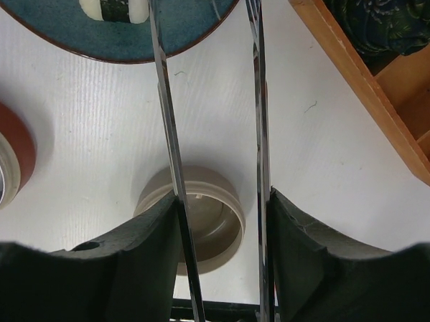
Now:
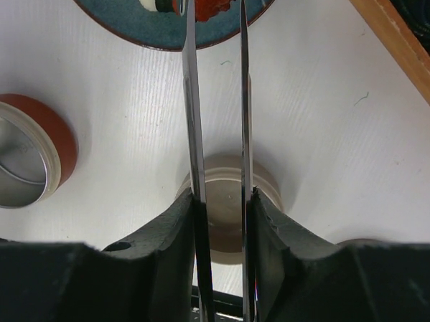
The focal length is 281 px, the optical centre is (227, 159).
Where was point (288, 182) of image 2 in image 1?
[246, 188]
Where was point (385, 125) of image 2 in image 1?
[332, 130]
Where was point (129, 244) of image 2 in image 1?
on the gripper
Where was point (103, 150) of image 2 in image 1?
[45, 168]
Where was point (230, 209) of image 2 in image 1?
[190, 218]
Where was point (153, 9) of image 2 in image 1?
[99, 18]
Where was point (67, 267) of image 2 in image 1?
on the gripper
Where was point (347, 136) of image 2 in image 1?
[299, 142]
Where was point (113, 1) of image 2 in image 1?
[49, 5]
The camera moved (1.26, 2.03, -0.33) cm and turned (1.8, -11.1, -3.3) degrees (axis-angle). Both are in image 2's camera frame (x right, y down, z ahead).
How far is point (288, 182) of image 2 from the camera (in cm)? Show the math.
In image 1: (246, 188)
Lens distortion: small
With the camera's turn undone = (246, 188) rotated by (-1.8, 11.1, 3.3) degrees = (300, 201)
Parallax in y = 201 − 182 = 19 px
Pixels from centre = 201 − 159 = 42 px
Depth = (focal length × move down − pixels from centre × move ahead) ÷ parallax = (281 × 2.03 − 42 × (-0.33)) ÷ 19 = (570.43 − (-13.86)) ÷ 19 = 584.29 ÷ 19 = 30.8 cm
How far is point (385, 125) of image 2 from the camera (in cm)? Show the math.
In image 1: (332, 130)
Lens distortion: small
With the camera's turn undone = (332, 130) rotated by (-1.8, 11.1, 3.3) degrees = (401, 145)
Parallax in y = 145 − 125 = 20 px
Pixels from centre = 145 − 159 = -14 px
Depth = (focal length × move down − pixels from centre × move ahead) ÷ parallax = (281 × 2.03 − (-14) × (-0.33)) ÷ 20 = (570.43 − 4.62) ÷ 20 = 565.81 ÷ 20 = 28.3 cm
